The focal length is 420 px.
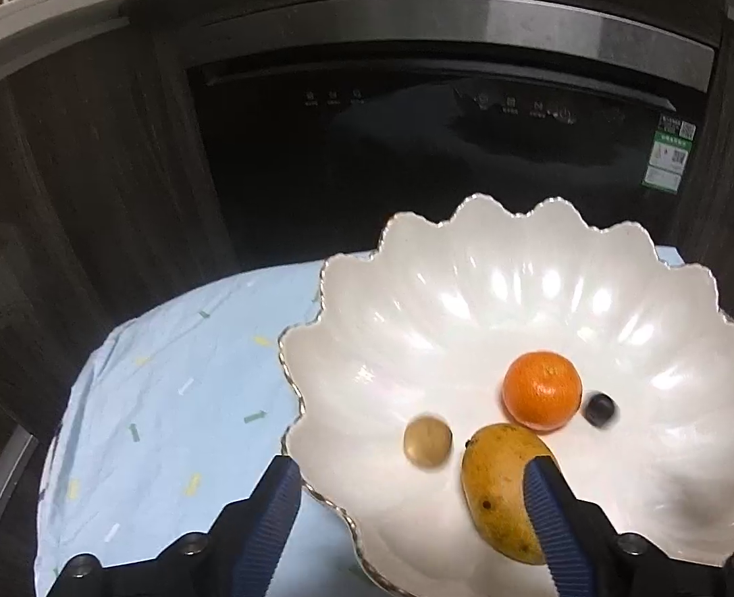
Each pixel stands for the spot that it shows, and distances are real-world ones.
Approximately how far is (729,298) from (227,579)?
60.2cm

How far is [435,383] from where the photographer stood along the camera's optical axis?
0.249 meters

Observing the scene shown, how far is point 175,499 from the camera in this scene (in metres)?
0.207

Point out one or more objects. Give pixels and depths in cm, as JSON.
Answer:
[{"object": "tangerine", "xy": [541, 391], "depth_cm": 20.0}, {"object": "pale blue cloth", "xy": [160, 396], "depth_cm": 26.4}, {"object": "yellow mango", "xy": [501, 498], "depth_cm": 15.8}, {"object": "small dark fruit", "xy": [599, 406], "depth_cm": 21.2}, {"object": "white scalloped bowl", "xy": [525, 302], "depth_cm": 28.2}, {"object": "small tan fruit", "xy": [428, 440], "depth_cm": 20.2}]

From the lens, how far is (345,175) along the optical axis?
1.604 feet

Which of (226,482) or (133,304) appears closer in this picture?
(226,482)

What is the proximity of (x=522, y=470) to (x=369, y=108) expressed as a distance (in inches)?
15.32

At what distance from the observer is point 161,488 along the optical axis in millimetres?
212

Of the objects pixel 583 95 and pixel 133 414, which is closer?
pixel 133 414

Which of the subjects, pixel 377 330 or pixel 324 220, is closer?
pixel 377 330

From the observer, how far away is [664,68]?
27.6 cm

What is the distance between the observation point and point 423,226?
0.278 meters

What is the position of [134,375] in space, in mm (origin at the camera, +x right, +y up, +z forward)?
(-180, -52, 279)

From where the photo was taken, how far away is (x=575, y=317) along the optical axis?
271mm

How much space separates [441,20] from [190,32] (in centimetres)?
30.0

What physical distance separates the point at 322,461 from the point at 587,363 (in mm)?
188

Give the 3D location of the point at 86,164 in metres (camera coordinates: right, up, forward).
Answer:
(-0.322, 0.164, 0.380)

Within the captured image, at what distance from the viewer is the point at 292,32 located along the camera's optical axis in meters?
0.380
